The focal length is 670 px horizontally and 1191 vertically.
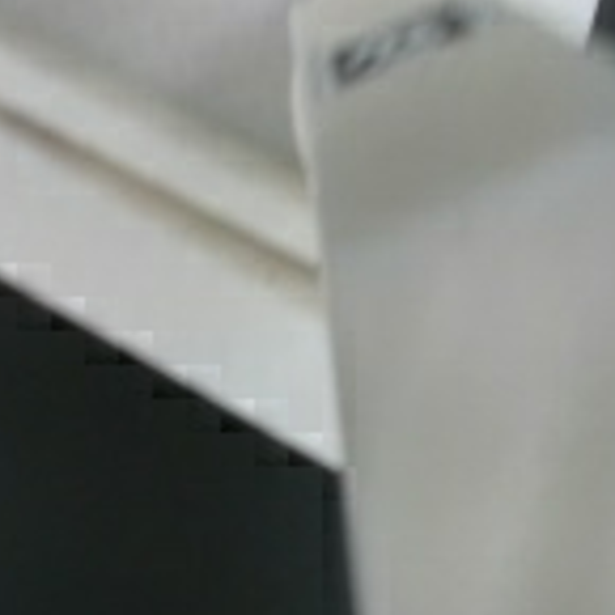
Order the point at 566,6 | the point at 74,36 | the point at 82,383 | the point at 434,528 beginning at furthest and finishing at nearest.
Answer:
the point at 82,383
the point at 74,36
the point at 566,6
the point at 434,528

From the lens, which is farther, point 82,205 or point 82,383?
point 82,383

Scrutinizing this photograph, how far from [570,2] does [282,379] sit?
85 mm

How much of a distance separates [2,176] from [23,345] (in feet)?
0.147

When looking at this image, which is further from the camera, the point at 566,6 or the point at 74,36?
the point at 74,36

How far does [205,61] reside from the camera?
0.604ft

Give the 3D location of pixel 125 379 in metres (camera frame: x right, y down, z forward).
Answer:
(-0.056, 0.012, 0.204)

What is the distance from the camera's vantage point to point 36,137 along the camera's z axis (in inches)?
6.53

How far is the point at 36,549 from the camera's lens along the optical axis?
215mm

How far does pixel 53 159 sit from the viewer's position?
166mm

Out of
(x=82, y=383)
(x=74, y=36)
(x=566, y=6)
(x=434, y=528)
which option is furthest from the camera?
(x=82, y=383)

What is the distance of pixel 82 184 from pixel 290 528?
8.8 cm

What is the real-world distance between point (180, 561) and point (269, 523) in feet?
0.099

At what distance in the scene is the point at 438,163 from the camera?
0.205 ft

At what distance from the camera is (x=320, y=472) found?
207mm

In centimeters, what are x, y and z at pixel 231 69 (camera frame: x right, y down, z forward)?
(-2.1, -3.6, 18.4)

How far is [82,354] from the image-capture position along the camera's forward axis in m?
0.203

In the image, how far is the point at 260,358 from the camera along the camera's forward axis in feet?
0.565

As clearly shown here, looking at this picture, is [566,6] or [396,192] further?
[566,6]

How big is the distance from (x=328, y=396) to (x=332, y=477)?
0.124ft

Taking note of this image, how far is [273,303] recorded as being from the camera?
0.169 m

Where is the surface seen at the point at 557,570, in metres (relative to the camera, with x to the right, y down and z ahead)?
(0.023, 0.013, 0.061)

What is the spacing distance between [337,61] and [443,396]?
0.056 metres
